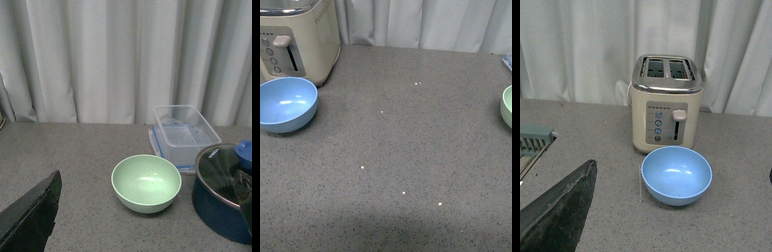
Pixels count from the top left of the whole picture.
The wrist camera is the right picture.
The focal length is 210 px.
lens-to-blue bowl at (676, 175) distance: 44.9 centimeters
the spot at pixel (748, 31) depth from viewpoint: 56.6 centimeters
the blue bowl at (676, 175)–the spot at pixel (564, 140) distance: 30.9 centimeters
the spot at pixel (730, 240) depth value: 33.5 centimeters
